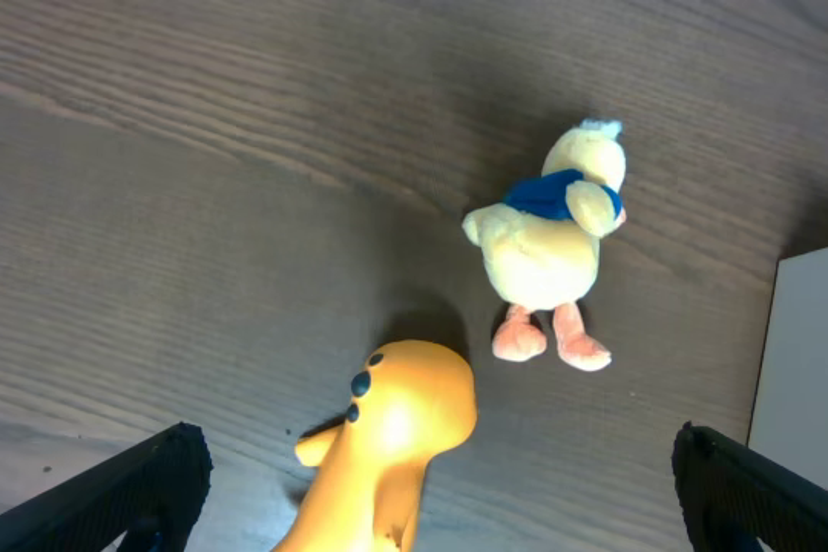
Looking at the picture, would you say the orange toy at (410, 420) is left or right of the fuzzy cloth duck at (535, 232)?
Left
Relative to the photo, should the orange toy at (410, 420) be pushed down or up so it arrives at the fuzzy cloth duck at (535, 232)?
Up
